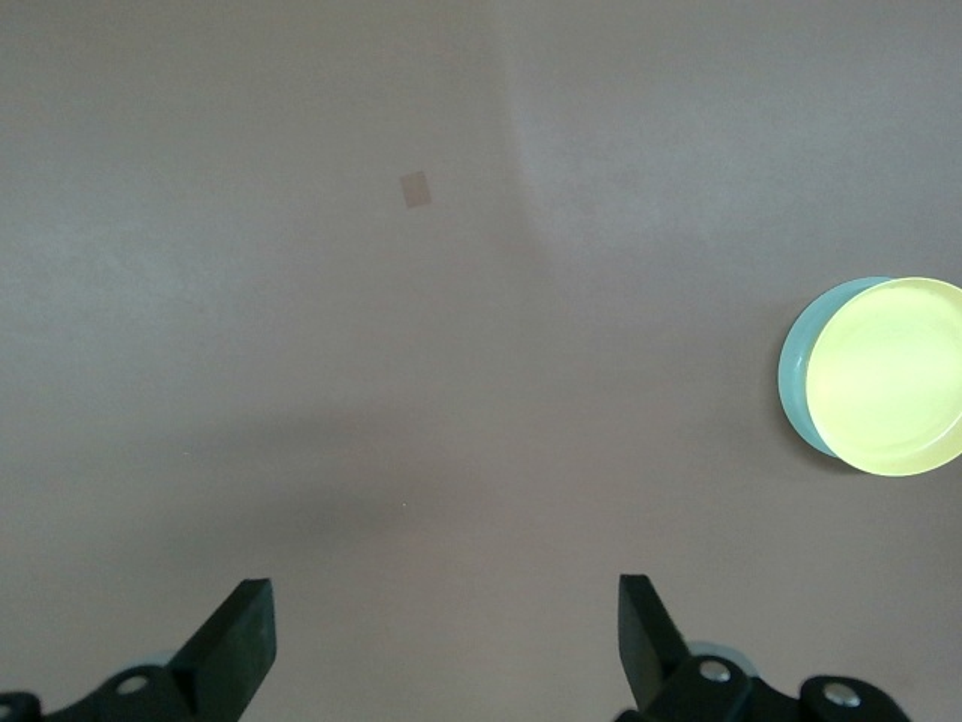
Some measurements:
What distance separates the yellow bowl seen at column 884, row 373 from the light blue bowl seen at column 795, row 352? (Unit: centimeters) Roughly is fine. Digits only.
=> 8
